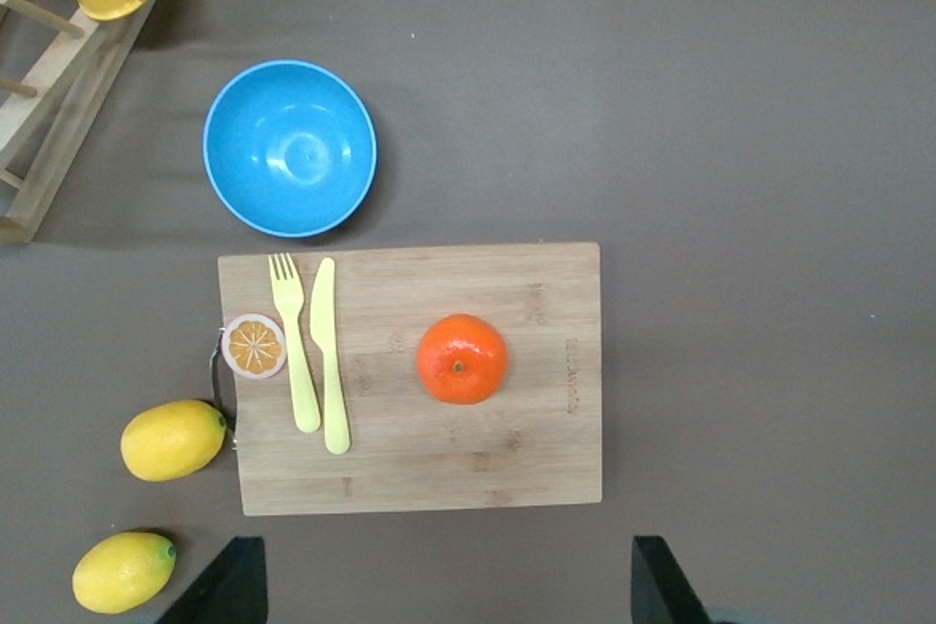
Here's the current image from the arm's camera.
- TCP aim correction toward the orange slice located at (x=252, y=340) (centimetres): left by 20; up by 1
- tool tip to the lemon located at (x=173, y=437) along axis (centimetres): 34
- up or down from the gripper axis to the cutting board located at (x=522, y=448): down
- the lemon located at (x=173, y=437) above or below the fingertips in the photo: above
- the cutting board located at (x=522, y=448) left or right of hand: right
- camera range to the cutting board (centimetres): 56
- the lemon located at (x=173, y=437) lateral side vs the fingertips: left
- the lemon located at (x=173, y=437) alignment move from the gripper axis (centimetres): left by 25; down by 7
